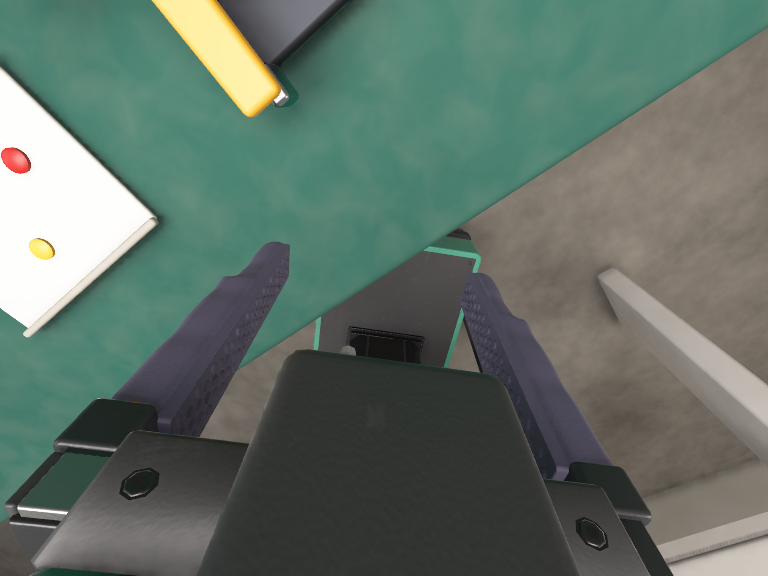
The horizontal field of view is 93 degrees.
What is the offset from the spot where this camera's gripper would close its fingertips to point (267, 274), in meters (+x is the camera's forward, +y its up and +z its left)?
(-0.035, -0.001, 0.040)

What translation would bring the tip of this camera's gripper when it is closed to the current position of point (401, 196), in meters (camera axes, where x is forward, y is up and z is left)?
(0.172, 0.079, -0.019)

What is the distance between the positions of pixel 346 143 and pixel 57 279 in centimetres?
33.0

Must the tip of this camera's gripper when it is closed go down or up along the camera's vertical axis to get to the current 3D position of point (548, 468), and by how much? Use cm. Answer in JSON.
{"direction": "down", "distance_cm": 4.7}

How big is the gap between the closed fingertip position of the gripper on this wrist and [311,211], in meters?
0.203

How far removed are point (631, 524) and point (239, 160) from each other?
351 mm

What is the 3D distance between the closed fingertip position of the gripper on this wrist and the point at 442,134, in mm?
201

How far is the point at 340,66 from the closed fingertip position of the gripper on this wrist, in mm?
214

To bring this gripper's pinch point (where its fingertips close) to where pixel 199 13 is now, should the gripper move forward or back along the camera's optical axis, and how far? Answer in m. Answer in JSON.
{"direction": "forward", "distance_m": 0.044}

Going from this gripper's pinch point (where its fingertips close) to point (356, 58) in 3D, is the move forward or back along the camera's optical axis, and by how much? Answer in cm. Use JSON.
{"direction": "forward", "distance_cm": 12.2}

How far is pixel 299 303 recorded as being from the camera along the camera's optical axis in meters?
0.397

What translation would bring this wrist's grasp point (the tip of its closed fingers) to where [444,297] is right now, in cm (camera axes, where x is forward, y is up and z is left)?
(79.2, -3.1, -16.2)

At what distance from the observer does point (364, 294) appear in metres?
0.960

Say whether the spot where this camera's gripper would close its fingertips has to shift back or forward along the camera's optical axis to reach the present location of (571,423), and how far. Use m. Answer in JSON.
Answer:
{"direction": "back", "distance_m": 0.078}

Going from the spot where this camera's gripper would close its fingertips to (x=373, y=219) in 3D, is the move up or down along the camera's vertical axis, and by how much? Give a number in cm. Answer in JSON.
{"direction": "up", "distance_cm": 6.0}

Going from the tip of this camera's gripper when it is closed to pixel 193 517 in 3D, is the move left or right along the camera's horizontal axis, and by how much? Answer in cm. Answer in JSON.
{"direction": "left", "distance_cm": 2.3}

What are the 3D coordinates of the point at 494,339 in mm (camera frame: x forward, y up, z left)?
(125, -18, -38)

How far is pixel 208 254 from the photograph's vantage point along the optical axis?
1.217 feet

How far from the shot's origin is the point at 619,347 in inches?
52.23

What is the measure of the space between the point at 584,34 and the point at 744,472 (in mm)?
2166
